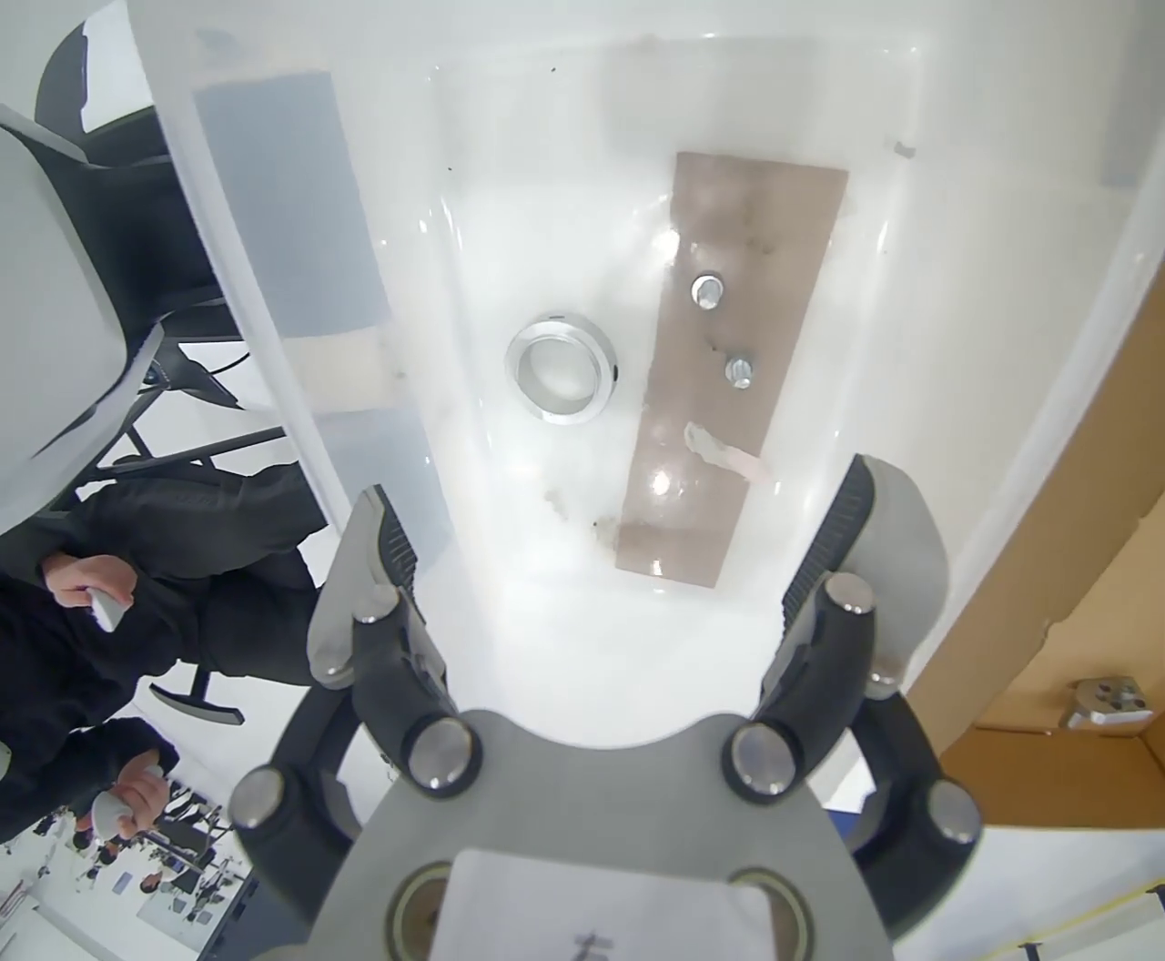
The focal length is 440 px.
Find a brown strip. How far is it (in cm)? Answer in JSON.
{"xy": [765, 217], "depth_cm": 15.9}
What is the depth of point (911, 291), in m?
0.16
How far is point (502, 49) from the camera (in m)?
0.14
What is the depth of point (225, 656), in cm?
83.2
